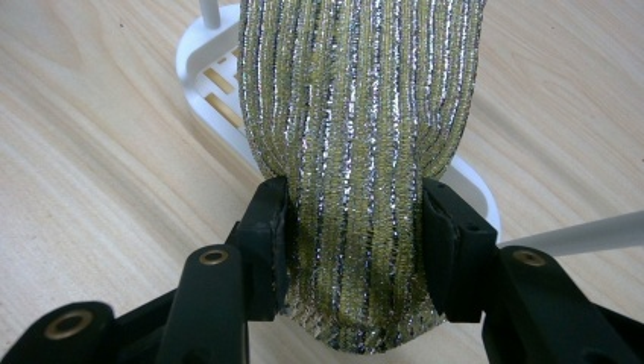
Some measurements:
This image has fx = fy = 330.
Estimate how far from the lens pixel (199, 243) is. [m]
0.146 meters

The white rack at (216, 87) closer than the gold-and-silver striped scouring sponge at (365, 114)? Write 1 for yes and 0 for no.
0

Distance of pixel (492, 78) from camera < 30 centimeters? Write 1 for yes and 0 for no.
1

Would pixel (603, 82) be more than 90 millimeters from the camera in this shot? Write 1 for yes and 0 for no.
1

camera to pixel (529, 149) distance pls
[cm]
18.8 centimeters

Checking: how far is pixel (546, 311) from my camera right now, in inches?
2.1 inches

